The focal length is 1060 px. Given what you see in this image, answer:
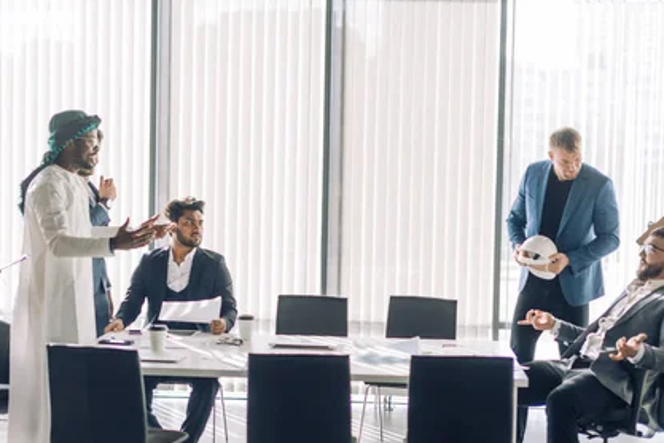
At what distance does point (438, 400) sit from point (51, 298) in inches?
74.5

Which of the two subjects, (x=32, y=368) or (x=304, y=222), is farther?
(x=304, y=222)

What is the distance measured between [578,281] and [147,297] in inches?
95.1

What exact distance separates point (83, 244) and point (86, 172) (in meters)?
0.47

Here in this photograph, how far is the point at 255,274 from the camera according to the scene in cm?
748

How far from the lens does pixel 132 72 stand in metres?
7.45

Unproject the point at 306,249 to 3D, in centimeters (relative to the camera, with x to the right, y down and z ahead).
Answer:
(-18, 20, 750)

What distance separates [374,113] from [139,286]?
238 cm

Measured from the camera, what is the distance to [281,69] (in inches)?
293

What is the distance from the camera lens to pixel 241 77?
745 centimetres

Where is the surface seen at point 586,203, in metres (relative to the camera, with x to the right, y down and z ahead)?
(1.45, -0.10, 5.99)

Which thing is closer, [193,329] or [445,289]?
[193,329]

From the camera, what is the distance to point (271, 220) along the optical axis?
748 cm

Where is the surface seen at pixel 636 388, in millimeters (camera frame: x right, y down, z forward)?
(1353, 740, 4670)

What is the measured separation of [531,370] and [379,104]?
2805 mm

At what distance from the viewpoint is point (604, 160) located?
7.29m

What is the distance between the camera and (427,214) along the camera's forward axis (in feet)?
24.4

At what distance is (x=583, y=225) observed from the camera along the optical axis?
602 centimetres

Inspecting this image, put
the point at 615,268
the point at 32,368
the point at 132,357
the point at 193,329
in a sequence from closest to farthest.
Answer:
the point at 132,357, the point at 32,368, the point at 193,329, the point at 615,268

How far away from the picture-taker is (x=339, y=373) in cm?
402

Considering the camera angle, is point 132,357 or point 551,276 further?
point 551,276

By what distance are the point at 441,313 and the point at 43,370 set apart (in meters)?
2.30

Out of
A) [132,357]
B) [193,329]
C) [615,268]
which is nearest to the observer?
[132,357]
